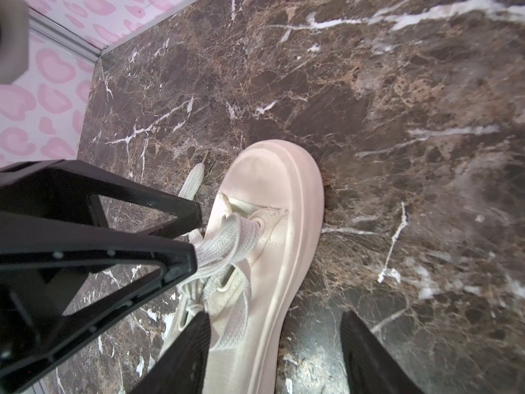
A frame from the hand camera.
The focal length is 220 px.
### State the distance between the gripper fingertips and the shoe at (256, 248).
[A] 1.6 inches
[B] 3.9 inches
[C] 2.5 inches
C

